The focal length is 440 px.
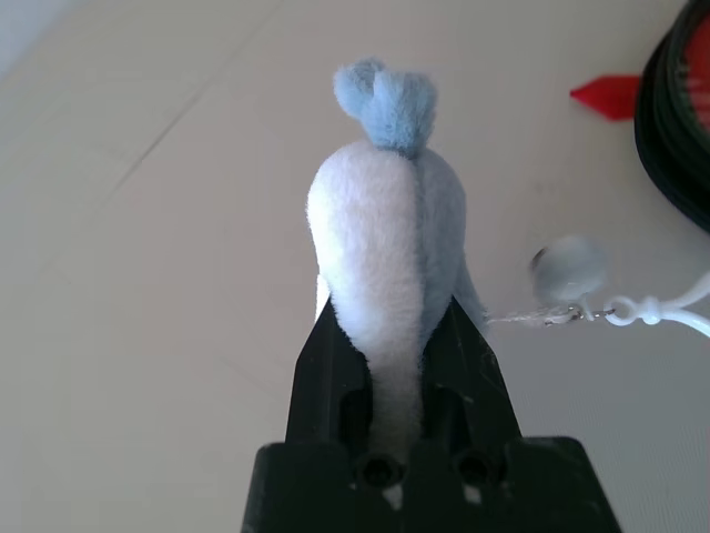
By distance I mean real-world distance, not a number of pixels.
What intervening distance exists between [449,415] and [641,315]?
123mm

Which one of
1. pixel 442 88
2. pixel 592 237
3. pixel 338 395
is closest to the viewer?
pixel 338 395

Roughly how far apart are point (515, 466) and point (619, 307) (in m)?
0.139

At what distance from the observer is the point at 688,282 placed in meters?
0.165

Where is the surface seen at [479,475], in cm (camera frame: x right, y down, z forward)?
(1.8, 3.0, 6.4)

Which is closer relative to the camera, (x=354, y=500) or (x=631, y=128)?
(x=354, y=500)

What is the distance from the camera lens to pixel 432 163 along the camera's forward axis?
96 mm

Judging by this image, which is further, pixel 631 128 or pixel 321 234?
pixel 631 128

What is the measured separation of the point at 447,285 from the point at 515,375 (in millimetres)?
93

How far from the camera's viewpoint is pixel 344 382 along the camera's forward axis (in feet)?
0.275

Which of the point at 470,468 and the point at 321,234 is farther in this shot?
the point at 321,234

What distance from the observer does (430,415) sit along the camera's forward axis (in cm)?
8.8

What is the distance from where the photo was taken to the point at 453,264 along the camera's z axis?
0.098 m

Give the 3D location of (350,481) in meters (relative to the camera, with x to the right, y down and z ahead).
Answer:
(-0.001, 0.029, 0.060)

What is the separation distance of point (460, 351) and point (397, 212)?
0.031 meters

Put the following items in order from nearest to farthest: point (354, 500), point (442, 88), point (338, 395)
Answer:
1. point (354, 500)
2. point (338, 395)
3. point (442, 88)

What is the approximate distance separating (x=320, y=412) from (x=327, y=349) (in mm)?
16

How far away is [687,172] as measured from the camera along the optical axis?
172 millimetres

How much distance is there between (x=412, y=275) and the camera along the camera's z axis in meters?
0.090

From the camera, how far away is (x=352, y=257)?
0.091 metres

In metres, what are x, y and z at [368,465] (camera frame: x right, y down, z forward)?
(0.002, 0.029, 0.064)

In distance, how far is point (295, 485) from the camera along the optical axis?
0.193ft
